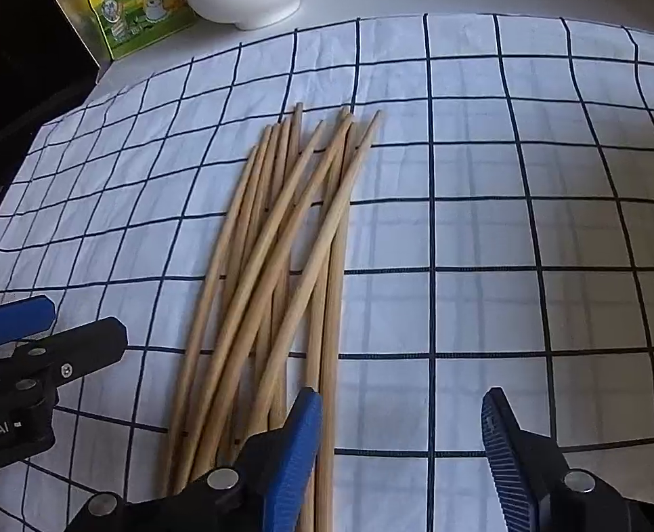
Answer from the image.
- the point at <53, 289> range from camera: 246 millimeters
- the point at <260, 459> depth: 87 millimeters
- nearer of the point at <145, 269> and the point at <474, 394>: the point at <474, 394>
